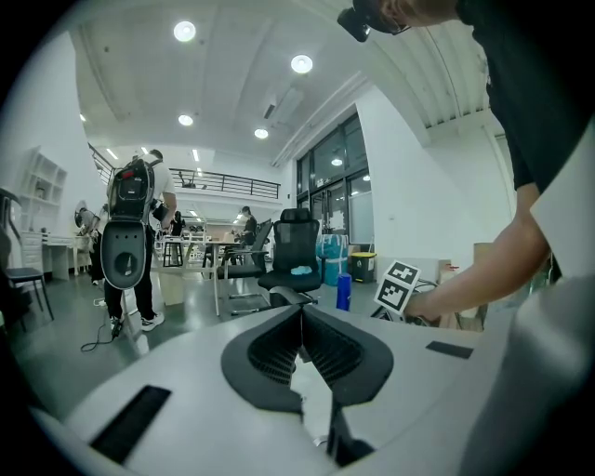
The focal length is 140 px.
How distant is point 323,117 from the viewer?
11.214 ft

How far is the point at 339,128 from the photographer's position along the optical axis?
3.454 m

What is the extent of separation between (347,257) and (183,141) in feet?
21.744

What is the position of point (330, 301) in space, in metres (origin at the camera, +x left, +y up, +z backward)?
(-0.402, -0.819, -1.662)

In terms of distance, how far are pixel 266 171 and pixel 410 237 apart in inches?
227.48

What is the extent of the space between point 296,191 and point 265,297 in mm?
4526

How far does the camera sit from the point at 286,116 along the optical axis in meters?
3.710

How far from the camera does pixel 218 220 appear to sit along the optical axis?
21.240 feet

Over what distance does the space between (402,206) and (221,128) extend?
5954mm

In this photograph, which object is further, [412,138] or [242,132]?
[242,132]

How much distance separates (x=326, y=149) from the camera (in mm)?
4107

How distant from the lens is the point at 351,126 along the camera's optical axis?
10.542ft

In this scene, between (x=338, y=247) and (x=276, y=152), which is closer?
(x=338, y=247)

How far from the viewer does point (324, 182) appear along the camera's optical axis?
3.984 m

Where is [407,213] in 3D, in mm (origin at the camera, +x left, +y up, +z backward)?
(-1791, 392, -1955)

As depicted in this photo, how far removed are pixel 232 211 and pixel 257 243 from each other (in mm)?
4910

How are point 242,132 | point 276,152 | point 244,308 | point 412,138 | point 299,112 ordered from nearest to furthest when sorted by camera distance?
point 244,308, point 412,138, point 299,112, point 242,132, point 276,152

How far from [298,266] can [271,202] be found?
4717 millimetres

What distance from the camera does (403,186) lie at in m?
1.981

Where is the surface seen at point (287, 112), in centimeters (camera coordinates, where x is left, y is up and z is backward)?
(34.2, 391.8, -352.0)

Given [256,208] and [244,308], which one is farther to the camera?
[256,208]

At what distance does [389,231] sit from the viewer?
88.32 inches

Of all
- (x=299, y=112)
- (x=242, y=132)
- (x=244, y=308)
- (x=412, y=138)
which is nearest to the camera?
(x=244, y=308)
